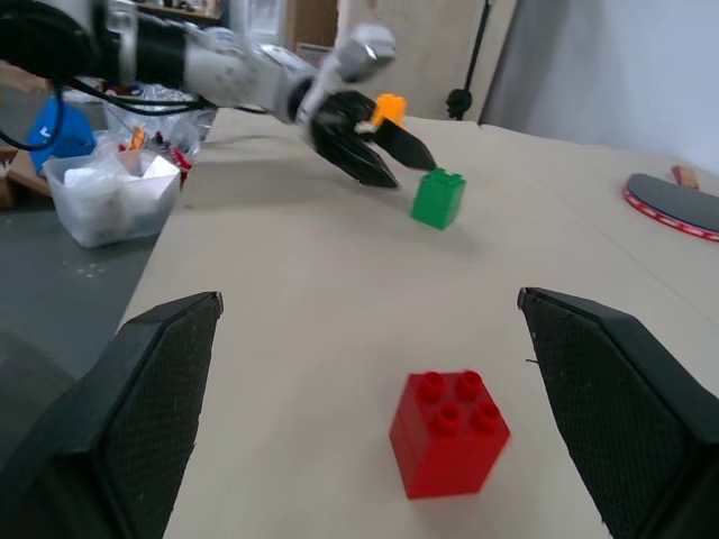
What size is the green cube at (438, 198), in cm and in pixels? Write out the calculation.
True size ≈ 4.4 cm
Endpoints: (430, 224), (447, 173)
Apparent size = √((447 - 430)² + (224 - 173)²) = 54 px
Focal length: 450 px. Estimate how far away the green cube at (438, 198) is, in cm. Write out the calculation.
Depth = focal length · true size / apparent size = 450 · 4.4 / 54 = 36.7 cm
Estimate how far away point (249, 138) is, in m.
0.49
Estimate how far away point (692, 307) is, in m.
0.34
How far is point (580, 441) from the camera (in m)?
0.08
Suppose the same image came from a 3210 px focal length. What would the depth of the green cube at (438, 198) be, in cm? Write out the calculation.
Depth = focal length · true size / apparent size = 3210 · 4.4 / 54 = 261.6 cm
